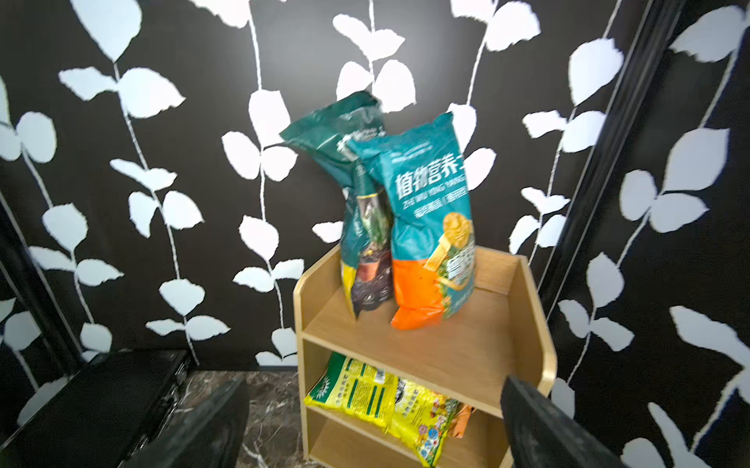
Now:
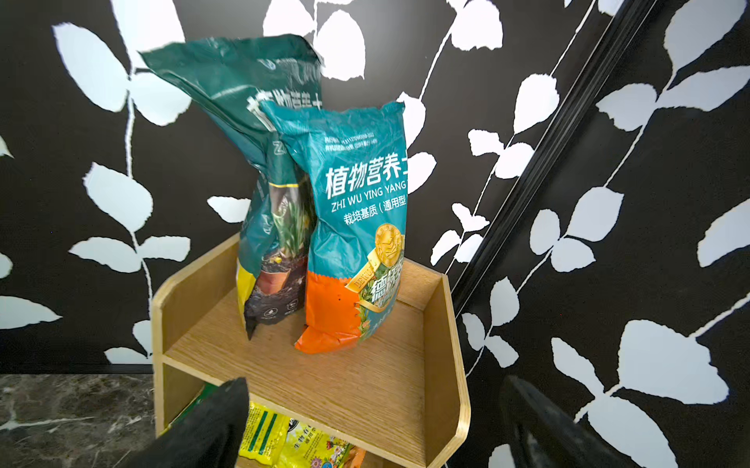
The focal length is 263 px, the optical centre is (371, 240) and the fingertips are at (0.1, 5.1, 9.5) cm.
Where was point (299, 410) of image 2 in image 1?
[401, 369]
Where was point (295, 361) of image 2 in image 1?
[393, 336]
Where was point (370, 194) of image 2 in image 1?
[434, 191]
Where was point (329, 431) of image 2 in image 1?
[428, 385]
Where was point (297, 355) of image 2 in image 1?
[394, 332]
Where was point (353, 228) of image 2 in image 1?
[423, 219]
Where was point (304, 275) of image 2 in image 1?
[390, 265]
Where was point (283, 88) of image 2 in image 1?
[358, 129]
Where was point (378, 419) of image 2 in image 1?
[470, 378]
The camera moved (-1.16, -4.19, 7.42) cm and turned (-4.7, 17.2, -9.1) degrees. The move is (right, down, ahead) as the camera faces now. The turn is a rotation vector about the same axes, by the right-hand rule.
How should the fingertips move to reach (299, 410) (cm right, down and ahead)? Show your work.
Same point in image 1: (401, 369)
Lens distortion: small
Corrected for the turn = (401, 369) rotated by (4.7, -17.2, 9.1) degrees = (303, 342)
Parallax in y = 342 - 410 = -68 px
Pixels from centre = 342 - 240 = 102 px
Depth = (focal length * move down - pixels from centre * move ahead) / parallax = (263 * (-4.19) - 102 * 7.42) / (-68) = (-1101.97 - 756.84) / (-68) = -1858.81 / (-68) = 27.3 cm
Right of the camera: about -7.6 cm
Down from the camera: about 16.5 cm
From the fingertips = (right, down, depth) - fingertips = (-7.6, 16.5, 27.3) - (0.1, 5.1, 9.5) = (-7.7, 11.4, 17.8) cm
Would closing now pinch that exact spot? no
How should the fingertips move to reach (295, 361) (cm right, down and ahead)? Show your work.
Same point in image 1: (393, 336)
Lens distortion: small
Corrected for the turn = (393, 336) rotated by (4.7, -17.2, 9.1) degrees = (300, 310)
Parallax in y = 310 - 361 = -51 px
Pixels from centre = 310 - 240 = 70 px
Depth = (focal length * move down - pixels from centre * move ahead) / parallax = (263 * (-4.19) - 70 * 7.42) / (-51) = (-1101.97 - 519.4) / (-51) = -1621.37 / (-51) = 31.8 cm
Right of the camera: about -9.2 cm
Down from the camera: about 13.6 cm
From the fingertips = (right, down, depth) - fingertips = (-9.2, 13.6, 31.8) - (0.1, 5.1, 9.5) = (-9.3, 8.5, 22.3) cm
Would closing now pinch that exact spot? no
